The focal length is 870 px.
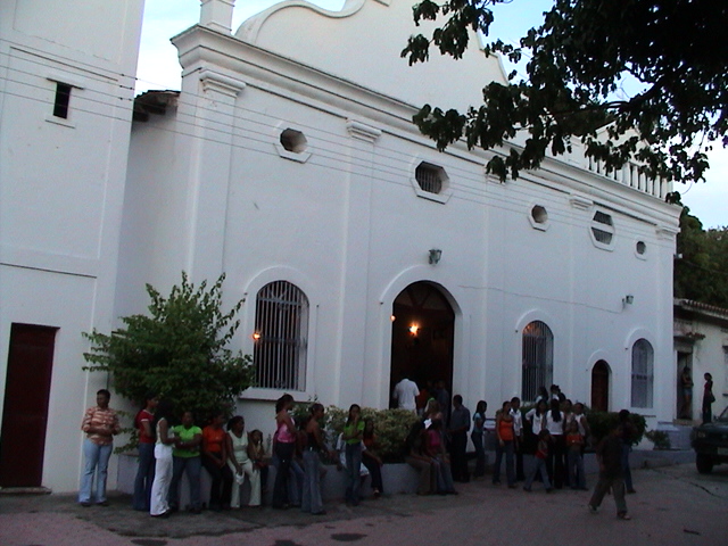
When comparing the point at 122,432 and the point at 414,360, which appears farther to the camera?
the point at 414,360

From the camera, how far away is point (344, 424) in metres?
13.2

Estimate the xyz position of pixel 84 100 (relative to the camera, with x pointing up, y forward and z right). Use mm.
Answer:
(2483, 12547, -4023)

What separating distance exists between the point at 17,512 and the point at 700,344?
20701 millimetres

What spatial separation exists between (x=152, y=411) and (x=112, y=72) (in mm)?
5057

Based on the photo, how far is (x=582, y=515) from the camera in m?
12.7

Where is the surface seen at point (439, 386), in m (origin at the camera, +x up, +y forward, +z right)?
(-2.18, 16.77, 1.46)

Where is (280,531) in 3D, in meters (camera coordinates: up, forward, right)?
(-3.15, 10.59, -1.02)

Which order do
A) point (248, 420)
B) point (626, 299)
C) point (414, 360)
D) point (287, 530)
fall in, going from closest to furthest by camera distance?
point (287, 530)
point (248, 420)
point (414, 360)
point (626, 299)

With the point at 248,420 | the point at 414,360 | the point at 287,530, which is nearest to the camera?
the point at 287,530

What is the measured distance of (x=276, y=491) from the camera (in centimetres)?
1195

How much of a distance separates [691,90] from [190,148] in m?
7.47

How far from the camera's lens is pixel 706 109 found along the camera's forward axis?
1144 cm

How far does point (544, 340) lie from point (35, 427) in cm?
1160

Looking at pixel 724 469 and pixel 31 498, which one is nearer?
pixel 31 498

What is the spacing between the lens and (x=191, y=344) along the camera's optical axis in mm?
12125

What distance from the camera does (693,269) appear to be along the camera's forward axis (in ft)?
106

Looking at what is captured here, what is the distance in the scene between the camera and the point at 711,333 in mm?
26188

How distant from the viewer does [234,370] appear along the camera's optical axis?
41.3 feet

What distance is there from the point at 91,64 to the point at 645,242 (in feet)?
50.7

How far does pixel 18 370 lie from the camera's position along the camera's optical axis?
1166 centimetres

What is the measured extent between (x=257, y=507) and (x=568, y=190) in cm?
1181

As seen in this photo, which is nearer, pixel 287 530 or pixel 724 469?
pixel 287 530
